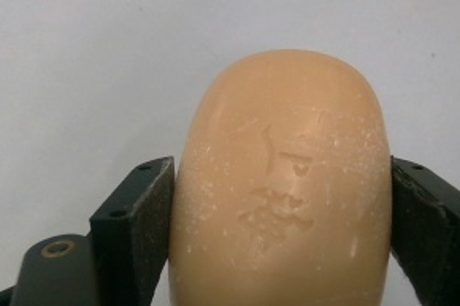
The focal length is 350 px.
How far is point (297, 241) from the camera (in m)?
0.078
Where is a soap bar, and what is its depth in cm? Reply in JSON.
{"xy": [281, 211], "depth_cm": 8.0}
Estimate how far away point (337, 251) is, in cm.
8.0
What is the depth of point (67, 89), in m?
0.164
